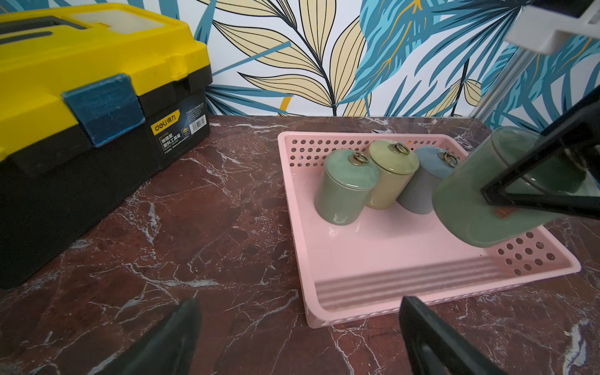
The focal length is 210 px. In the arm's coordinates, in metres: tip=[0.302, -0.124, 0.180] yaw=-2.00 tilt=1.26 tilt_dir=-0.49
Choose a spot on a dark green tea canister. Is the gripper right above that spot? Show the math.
Dark green tea canister: at (470, 202)
Where the gripper would land: (270, 365)
Gap right in the image ≈ 0.166 m
Gap up in the image ≈ 0.096 m
Image right, in the arm's axes = (cos(yaw), sin(yaw)) = (cos(-2.00), sin(-2.00)) = (-0.416, -0.909)
Image up, in the arm's axes = (-sin(yaw), cos(yaw)) = (0.909, -0.416)
Move = gap right × image right + gap up × image up = 0.166 × (-0.416, -0.909) + 0.096 × (0.909, -0.416) = (0.018, -0.191) m
Goal = tip + move = (0.302, -0.124) + (0.018, -0.191) = (0.320, -0.315) m
Distance to move = √(0.018² + (-0.191)²) = 0.192 m
Lined up (within 0.02 m)? 0.192 ≥ 0.02, so no
